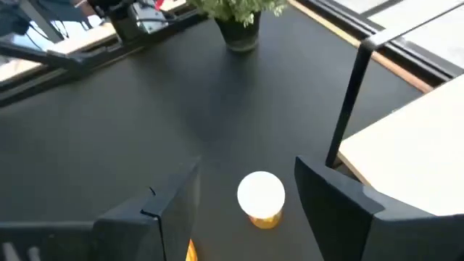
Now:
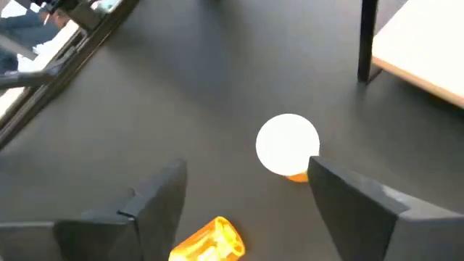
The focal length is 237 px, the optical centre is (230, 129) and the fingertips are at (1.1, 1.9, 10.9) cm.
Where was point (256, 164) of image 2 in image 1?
[233, 206]
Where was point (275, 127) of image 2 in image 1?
[256, 180]
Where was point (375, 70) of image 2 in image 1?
[338, 161]
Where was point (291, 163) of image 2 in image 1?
[263, 207]
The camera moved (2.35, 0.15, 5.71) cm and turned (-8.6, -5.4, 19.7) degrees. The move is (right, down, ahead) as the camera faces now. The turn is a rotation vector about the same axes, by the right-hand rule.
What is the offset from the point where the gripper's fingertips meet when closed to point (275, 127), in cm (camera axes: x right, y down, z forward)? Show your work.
Same point in image 1: (256, 180)
Lens distortion: small
Without the rotation = (256, 180) rotated by (8.6, 5.4, -19.7) degrees = (288, 129)
Parallax in x = 288 - 275 = 13 px
Pixels from centre = 288 - 230 = 58 px
Depth = (focal length * move right - pixels from centre * move ahead) / parallax = (237 * 2.35 - 58 * 5.71) / 13 = (556.95 - 331.18) / 13 = 225.77 / 13 = 17.4 cm
Right of the camera = (x - centre x) * depth / focal length = (275 - 230) * 17.4 / 237 = 3.3 cm
Down from the camera = (y - centre y) * depth / focal length = (127 - 129) * 17.4 / 237 = -0.1 cm
From the fingertips = (right, down, depth) - fingertips = (3.3, -0.1, 17.4) - (1.1, 1.9, 10.9) = (2.2, -2.0, 6.5) cm
Would closing now pinch that exact spot? no
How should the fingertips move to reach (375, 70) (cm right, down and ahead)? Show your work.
Same point in image 1: (338, 161)
Lens distortion: small, but the point shifts too little to triangulate reliably
Estimated depth ≈ 22.1 cm
Right of the camera = (x - centre x) * depth / focal length = (375 - 230) * 22.1 / 237 = 13.5 cm
Down from the camera = (y - centre y) * depth / focal length = (70 - 129) * 22.1 / 237 = -5.5 cm
From the fingertips = (right, down, depth) - fingertips = (13.5, -5.5, 22.1) - (1.1, 1.9, 10.9) = (12.4, -7.4, 11.2) cm
Would closing now pinch that exact spot? no
